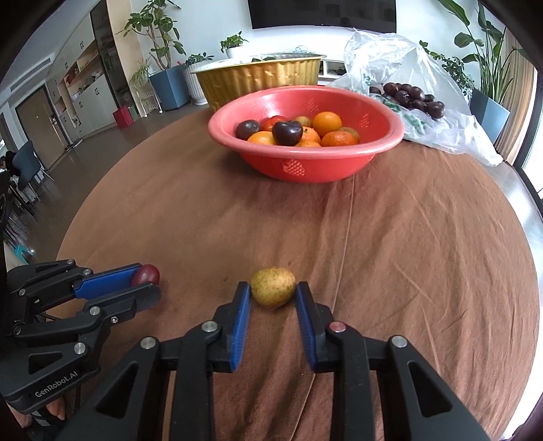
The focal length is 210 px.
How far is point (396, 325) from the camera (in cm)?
10.8
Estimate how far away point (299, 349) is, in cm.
11.0
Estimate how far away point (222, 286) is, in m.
0.139
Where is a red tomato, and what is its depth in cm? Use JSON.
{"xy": [266, 124], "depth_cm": 20.7}
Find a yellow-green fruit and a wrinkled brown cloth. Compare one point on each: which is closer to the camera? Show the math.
Yellow-green fruit: at (272, 285), depth ≈ 11.3 cm
Wrinkled brown cloth: at (415, 247), depth ≈ 14.0 cm
Comparison: 11.3 < 14.0
Closer: yellow-green fruit
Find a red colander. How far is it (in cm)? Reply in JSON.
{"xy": [379, 127], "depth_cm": 17.8}
